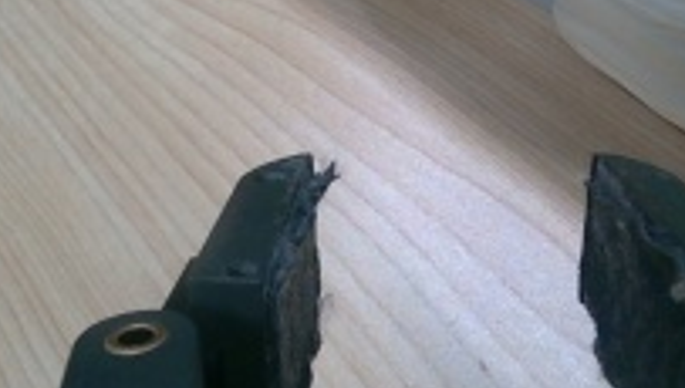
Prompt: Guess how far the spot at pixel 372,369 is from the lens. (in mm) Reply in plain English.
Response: From the lens, the spot at pixel 372,369 is about 161 mm away.

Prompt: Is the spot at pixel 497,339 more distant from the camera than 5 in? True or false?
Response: True.

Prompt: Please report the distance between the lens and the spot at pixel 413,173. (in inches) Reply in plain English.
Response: From where the picture was taken, the spot at pixel 413,173 is about 7.3 in away.

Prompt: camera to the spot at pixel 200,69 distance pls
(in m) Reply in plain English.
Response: From the lens, the spot at pixel 200,69 is about 0.222 m away.

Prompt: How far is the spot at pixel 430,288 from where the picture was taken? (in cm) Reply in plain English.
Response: From the lens, the spot at pixel 430,288 is about 16.7 cm away.

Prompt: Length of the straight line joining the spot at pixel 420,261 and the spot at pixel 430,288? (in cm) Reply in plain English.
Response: The direct distance between the spot at pixel 420,261 and the spot at pixel 430,288 works out to 0.7 cm.

